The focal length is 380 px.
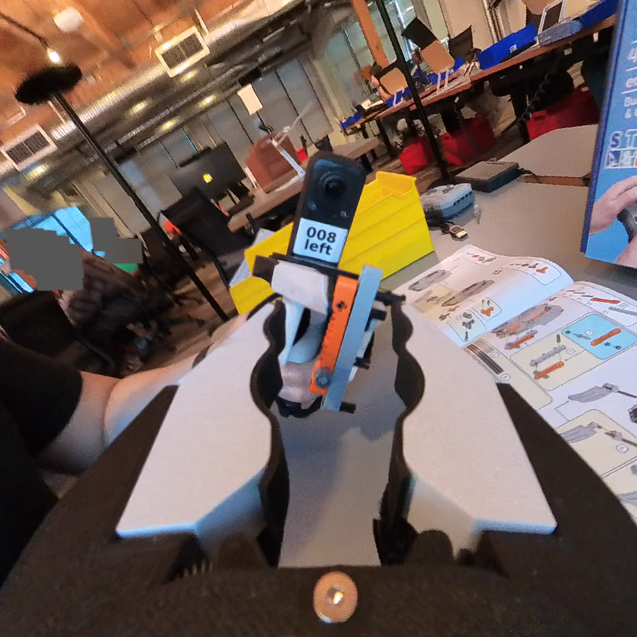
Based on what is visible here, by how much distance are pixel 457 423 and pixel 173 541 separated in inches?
2.28

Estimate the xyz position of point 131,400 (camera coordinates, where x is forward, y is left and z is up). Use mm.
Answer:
(401, 192, -86)

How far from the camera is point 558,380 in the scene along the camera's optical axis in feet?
0.774

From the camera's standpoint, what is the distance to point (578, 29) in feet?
5.440

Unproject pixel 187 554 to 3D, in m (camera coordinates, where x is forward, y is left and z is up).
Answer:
(0.061, 0.021, -0.038)

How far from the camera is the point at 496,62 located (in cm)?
242.0

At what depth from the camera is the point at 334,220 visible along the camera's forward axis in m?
0.302

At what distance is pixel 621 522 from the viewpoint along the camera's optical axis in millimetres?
58

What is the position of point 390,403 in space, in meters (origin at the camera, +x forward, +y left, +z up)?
(0.312, -0.062, -0.072)

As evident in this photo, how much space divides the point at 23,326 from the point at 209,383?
8.989 ft

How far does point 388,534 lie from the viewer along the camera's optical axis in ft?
0.708

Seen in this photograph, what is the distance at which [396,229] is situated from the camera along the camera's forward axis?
50.2cm

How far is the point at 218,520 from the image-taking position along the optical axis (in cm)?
6.4

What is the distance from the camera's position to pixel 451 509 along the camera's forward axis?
0.204 feet
